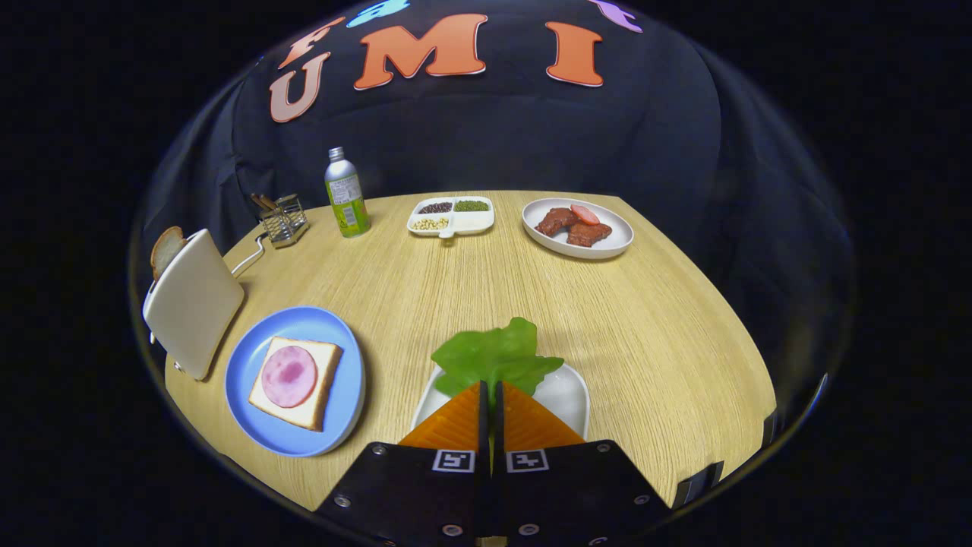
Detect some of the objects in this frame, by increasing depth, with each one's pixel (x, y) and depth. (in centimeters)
white bread slice: [309, 415], 14.1 cm
white plate: [563, 391], 19.1 cm
green bottle: [343, 188], 35.2 cm
brown fried meat: [582, 234], 39.7 cm
white plate: [621, 238], 40.7 cm
brown fried meat: [557, 219], 41.6 cm
white divided tray: [459, 222], 43.7 cm

